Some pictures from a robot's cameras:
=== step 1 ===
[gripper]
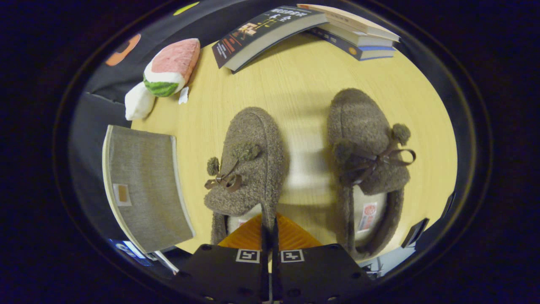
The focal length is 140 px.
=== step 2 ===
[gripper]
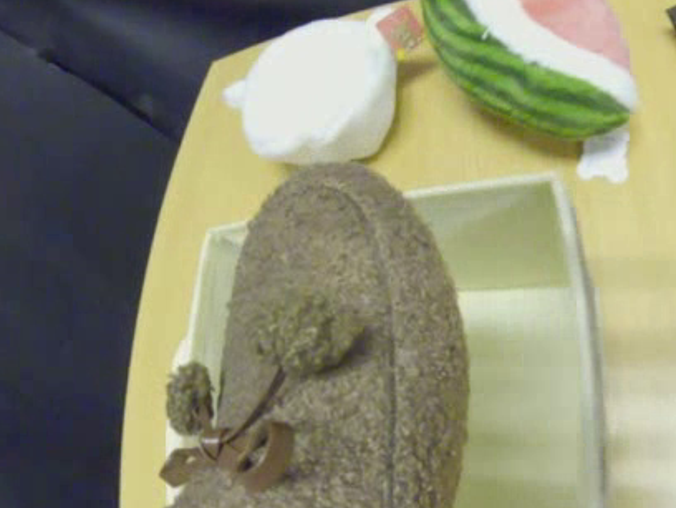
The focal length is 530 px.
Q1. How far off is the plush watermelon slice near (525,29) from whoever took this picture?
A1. ~0.319 meters

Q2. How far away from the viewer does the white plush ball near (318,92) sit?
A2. ~0.425 meters

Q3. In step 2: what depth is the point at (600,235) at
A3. ~0.351 meters

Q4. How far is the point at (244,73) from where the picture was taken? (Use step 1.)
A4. ~0.227 meters

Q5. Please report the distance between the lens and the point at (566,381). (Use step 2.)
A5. ~0.302 meters

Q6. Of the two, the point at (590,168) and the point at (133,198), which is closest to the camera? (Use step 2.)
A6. the point at (590,168)

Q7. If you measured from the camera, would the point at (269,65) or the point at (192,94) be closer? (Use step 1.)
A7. the point at (269,65)

